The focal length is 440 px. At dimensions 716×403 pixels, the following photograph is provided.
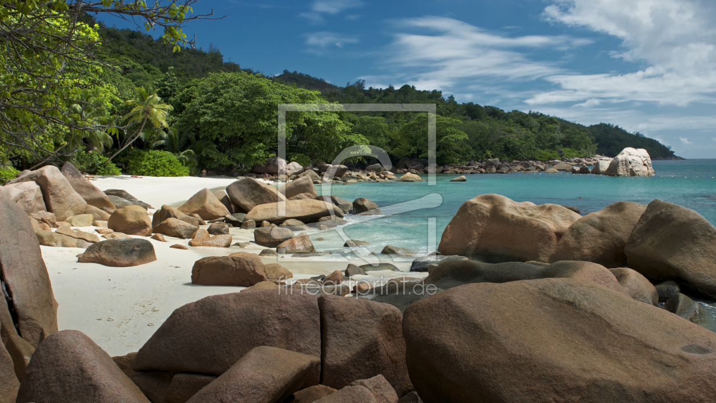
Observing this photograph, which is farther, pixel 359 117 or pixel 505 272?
pixel 359 117

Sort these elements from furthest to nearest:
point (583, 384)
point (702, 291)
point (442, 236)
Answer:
point (442, 236), point (702, 291), point (583, 384)

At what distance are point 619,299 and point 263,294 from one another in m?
2.32

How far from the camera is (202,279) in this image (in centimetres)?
552

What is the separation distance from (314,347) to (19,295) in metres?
2.11

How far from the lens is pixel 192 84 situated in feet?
125

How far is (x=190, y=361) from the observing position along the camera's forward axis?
109 inches

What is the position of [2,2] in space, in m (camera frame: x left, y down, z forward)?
(2.99, -1.67, 3.68)

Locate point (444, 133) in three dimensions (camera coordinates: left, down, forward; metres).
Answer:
(-10.30, -8.10, 52.65)

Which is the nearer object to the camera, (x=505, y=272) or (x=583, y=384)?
(x=583, y=384)

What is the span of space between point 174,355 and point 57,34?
3.71 m

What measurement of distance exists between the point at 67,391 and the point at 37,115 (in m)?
3.59

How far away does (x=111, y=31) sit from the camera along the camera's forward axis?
4502 centimetres

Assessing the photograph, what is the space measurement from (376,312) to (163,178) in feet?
74.9

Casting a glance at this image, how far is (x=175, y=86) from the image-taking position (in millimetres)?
37996

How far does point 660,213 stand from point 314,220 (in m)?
8.89

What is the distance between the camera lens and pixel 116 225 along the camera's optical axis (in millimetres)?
8992

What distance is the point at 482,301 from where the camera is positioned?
2736mm

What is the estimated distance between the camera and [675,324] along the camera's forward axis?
2589mm

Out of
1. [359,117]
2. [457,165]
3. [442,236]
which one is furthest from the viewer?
[457,165]

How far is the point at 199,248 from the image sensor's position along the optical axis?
8.29 m

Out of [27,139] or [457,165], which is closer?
[27,139]

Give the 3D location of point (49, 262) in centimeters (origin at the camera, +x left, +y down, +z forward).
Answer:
(390, 78, 556)
